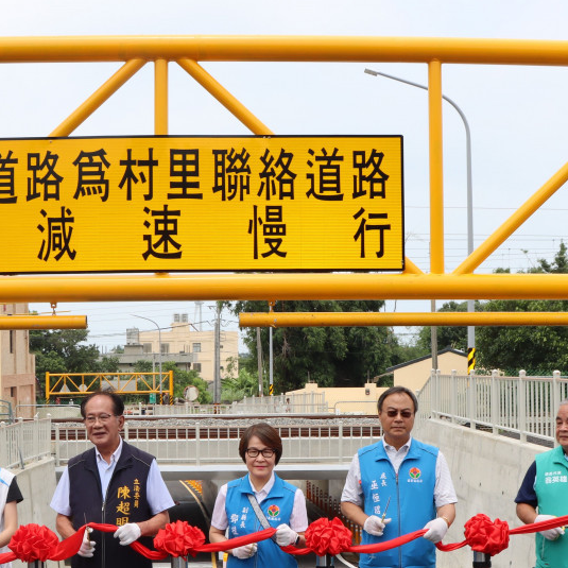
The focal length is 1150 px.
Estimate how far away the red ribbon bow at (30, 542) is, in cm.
609.4
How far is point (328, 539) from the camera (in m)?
6.152
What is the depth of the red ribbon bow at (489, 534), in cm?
630.1
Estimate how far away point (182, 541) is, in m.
6.082
